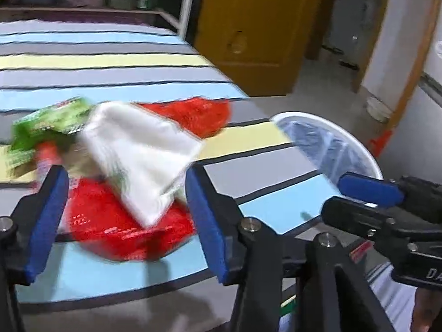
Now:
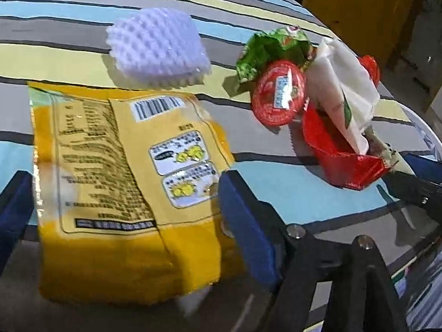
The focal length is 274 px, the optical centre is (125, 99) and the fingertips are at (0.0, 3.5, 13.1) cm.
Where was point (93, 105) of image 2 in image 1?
out of view
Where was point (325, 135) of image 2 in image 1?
[103, 207]
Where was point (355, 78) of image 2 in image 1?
[154, 135]
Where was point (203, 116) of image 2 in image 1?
out of view
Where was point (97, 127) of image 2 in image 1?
out of view
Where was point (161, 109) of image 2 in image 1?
out of view
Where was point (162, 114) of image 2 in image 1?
out of view
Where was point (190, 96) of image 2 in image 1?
out of view
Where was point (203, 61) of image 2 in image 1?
out of view
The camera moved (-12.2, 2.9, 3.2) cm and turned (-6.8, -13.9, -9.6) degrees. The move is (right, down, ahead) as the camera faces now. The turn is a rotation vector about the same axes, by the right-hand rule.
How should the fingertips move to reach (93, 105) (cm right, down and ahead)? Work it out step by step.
Same point in image 1: out of view, so can't triangulate
Depth ≈ 15.1 cm
Right of the camera = (x − centre x) × depth ÷ focal length = (93 − 125) × 15.1 ÷ 274 = -1.8 cm
Down from the camera = (y − centre y) × depth ÷ focal length = (105 − 99) × 15.1 ÷ 274 = 0.3 cm
Offset = (right, down, depth) − fingertips = (-1.8, 0.3, 15.1) − (0.0, 3.5, 13.1) = (-1.8, -3.2, 2.0) cm
If I closed now, would that point be between the fingertips? no
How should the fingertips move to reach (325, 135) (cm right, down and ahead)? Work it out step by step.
Same point in image 1: (103, 207)
Lens distortion: too large to triangulate
Depth ≈ 15.7 cm
Right of the camera ≈ 14.4 cm
Down from the camera ≈ 2.6 cm
Offset = (right, down, depth) − fingertips = (14.4, 2.6, 15.7) − (0.0, 3.5, 13.1) = (14.4, -0.9, 2.6) cm
If I closed now, would that point be between the fingertips? no
